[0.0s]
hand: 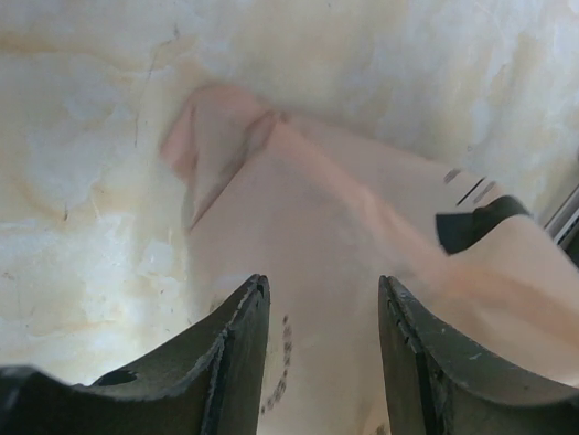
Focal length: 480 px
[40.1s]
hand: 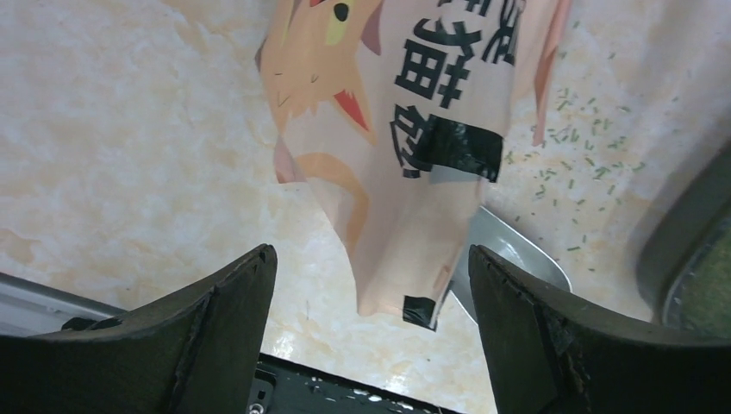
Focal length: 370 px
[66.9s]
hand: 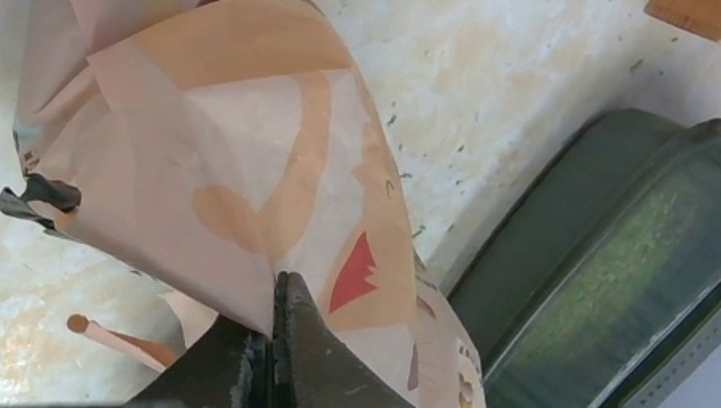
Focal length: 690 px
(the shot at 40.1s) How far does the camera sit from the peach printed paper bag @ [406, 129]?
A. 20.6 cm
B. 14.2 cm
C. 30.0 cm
B
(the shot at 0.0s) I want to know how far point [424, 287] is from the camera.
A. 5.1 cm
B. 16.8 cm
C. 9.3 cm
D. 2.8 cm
B
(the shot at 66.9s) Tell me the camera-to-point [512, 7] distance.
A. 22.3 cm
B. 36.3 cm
B
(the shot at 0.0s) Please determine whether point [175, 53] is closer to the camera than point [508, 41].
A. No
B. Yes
B
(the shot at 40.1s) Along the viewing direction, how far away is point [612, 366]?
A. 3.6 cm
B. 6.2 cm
B
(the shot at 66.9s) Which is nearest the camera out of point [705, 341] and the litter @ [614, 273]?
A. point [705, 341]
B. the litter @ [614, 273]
B
